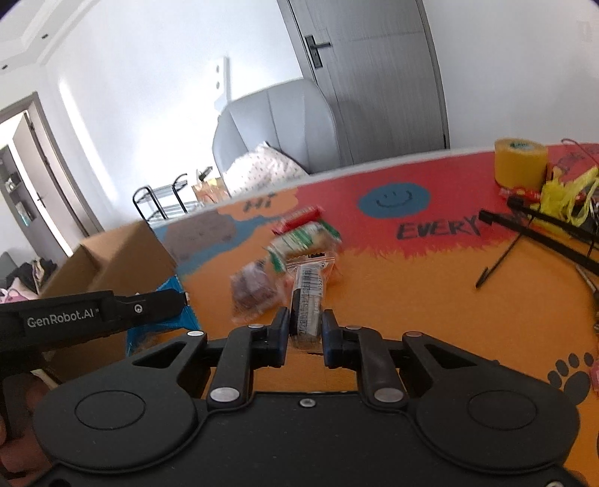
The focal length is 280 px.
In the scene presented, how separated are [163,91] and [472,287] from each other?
225.9cm

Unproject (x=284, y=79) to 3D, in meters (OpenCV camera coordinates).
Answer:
(-0.153, -1.097, 1.597)

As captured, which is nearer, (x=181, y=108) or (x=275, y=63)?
(x=275, y=63)

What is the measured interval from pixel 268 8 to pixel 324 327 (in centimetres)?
197.0

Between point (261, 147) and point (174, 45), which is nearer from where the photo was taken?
point (261, 147)

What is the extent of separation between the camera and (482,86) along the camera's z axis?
92.5 cm

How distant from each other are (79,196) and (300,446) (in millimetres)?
3161

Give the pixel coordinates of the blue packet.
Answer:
(166, 325)

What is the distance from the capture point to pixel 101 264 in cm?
32.8

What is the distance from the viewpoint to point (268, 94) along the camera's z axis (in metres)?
0.946

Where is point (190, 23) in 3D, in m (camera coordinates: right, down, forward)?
(-0.814, -1.558, 1.343)

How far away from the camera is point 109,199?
7.677 ft

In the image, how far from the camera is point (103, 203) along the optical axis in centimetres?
236.6

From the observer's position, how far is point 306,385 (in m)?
0.184

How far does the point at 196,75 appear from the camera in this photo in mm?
1595

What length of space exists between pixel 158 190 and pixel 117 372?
101.23 inches

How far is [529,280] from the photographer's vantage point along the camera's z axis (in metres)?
0.185

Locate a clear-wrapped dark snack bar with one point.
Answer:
(309, 300)

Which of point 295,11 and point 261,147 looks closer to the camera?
point 261,147
